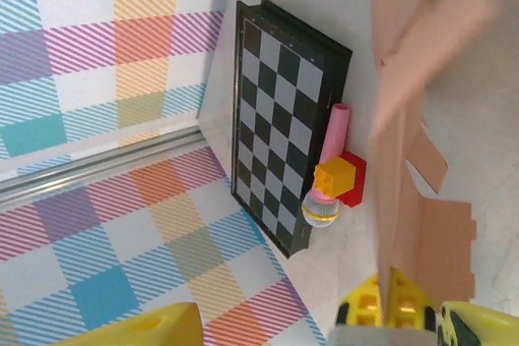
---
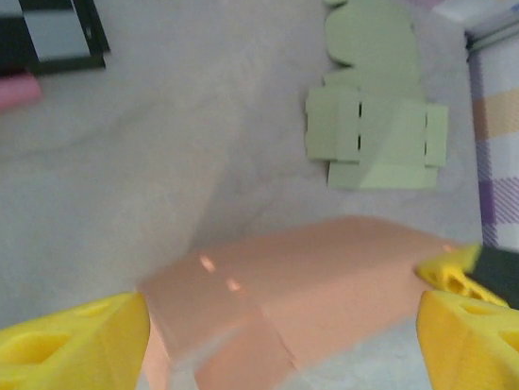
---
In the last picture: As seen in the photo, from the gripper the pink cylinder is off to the left.
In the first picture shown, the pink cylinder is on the right.
